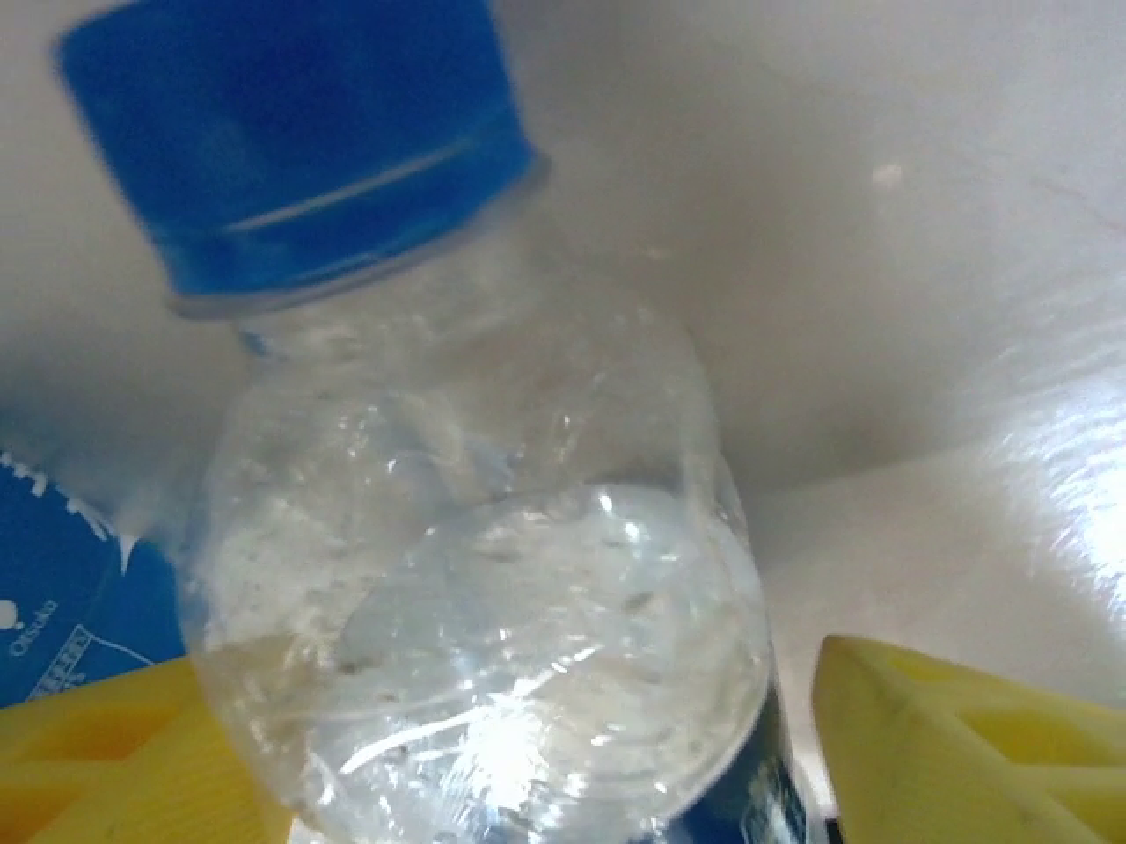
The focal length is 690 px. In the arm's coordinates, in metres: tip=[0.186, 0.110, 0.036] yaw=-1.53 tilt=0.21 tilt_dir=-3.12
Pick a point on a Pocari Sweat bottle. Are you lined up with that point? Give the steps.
Pocari Sweat bottle: at (440, 370)
Going straight down, the gripper lands at: (569, 669)
Offset right in the picture: about -0.015 m
Offset up in the picture: about 0.039 m
Picture right, in the arm's axes = (cos(yaw), sin(yaw)) = (cos(-1.53), sin(-1.53)) = (0.041, -0.999)
Picture up, in the arm's axes = (-sin(yaw), cos(yaw)) = (0.999, 0.041)
Move = offset right * picture right + offset up * picture up = -0.015 * (0.041, -0.999) + 0.039 * (0.999, 0.041) = (0.038, 0.017) m
New position = tip + move = (0.186, 0.110) + (0.038, 0.017) = (0.224, 0.127) m
Length of the move = sqrt(0.038^2 + 0.017^2) = 0.042 m
Lined up (within 0.02 m)? 0.042 >= 0.02, so no
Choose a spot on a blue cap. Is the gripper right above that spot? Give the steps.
Blue cap: at (287, 141)
Going straight down, the gripper lands at: (569, 669)
Offset right in the picture: about -0.028 m
Offset up in the picture: about 0.064 m
Picture right, in the arm's axes = (cos(yaw), sin(yaw)) = (cos(-1.53), sin(-1.53)) = (0.041, -0.999)
Picture up, in the arm's axes = (-sin(yaw), cos(yaw)) = (0.999, 0.041)
Move = offset right * picture right + offset up * picture up = -0.028 * (0.041, -0.999) + 0.064 * (0.999, 0.041) = (0.063, 0.031) m
New position = tip + move = (0.186, 0.110) + (0.063, 0.031) = (0.249, 0.141) m
Length of the move = sqrt(0.063^2 + 0.031^2) = 0.070 m
Lined up (within 0.02 m)? 0.070 >= 0.02, so no
